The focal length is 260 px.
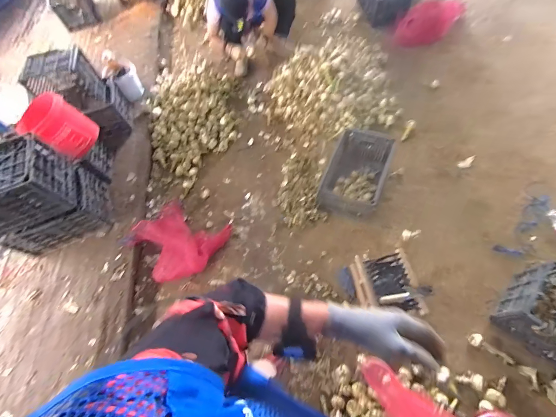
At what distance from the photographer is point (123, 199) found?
1456 millimetres

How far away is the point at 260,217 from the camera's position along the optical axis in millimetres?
1493

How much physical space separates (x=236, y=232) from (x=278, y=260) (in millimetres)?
286

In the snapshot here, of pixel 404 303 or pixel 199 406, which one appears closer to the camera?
pixel 199 406

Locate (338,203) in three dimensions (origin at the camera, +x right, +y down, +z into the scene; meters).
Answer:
(0.351, -0.029, 1.480)

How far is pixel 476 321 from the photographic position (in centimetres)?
121.2

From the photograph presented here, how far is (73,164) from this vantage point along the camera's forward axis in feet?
4.18

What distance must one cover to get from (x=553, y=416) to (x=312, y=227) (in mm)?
1234

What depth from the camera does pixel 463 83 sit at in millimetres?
1720

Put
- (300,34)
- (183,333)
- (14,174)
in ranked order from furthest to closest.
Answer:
(300,34) → (14,174) → (183,333)

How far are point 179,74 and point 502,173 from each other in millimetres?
2225

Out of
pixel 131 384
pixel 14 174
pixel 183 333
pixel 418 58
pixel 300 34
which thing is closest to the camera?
pixel 131 384

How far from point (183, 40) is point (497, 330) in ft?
9.66

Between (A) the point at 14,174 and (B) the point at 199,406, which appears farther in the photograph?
(A) the point at 14,174

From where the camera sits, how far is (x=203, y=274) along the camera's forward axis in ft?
4.39

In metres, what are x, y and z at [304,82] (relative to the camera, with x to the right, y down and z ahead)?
(0.182, -0.851, 1.728)

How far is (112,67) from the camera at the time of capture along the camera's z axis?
170.3 centimetres

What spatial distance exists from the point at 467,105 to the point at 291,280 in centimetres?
164.4

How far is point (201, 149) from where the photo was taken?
5.665ft

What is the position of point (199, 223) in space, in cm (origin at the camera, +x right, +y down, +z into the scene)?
(-45.9, 8.7, 149.4)

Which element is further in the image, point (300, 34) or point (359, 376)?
point (300, 34)

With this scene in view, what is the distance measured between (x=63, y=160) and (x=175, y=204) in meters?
0.56

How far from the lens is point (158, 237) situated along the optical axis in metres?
1.45
